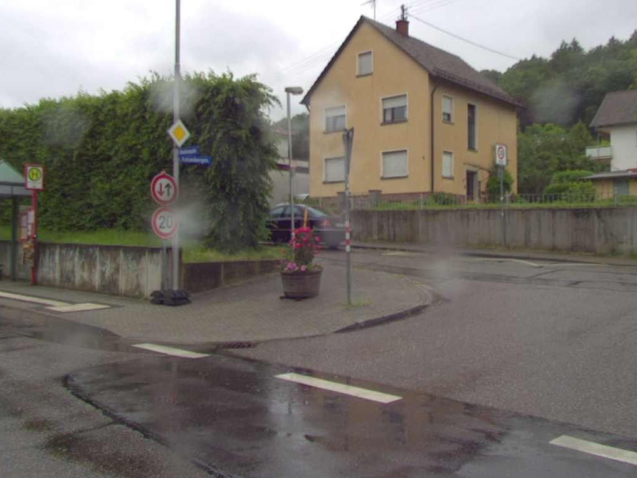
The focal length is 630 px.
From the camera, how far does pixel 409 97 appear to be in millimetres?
30682

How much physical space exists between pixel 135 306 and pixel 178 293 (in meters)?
0.84

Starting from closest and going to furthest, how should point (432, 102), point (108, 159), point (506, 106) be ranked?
point (108, 159) → point (432, 102) → point (506, 106)

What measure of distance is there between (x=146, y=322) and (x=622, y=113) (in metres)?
57.2

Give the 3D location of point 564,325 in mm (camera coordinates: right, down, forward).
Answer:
(3400, 1154, 8587)

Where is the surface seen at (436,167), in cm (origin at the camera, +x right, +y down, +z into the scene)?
(585, -344, 3055)

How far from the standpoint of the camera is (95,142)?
59.3 feet

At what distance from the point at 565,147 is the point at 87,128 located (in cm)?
7080

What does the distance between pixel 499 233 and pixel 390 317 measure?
10.8m

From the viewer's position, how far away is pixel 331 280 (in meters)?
13.1

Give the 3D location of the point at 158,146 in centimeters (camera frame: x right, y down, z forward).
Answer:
(-398, -224, 1566)

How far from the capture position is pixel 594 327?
27.3ft

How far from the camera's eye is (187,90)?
48.0ft

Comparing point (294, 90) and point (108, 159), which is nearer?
point (294, 90)

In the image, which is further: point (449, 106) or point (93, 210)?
point (449, 106)

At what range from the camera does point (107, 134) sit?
1722cm

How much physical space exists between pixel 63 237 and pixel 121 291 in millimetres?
6567

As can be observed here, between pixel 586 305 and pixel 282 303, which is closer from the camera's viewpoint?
pixel 586 305

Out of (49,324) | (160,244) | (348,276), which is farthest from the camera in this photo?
(160,244)

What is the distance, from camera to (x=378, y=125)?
3207cm

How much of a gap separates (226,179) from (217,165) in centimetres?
35

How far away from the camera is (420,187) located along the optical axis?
30275mm

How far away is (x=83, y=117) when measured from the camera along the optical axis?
716 inches
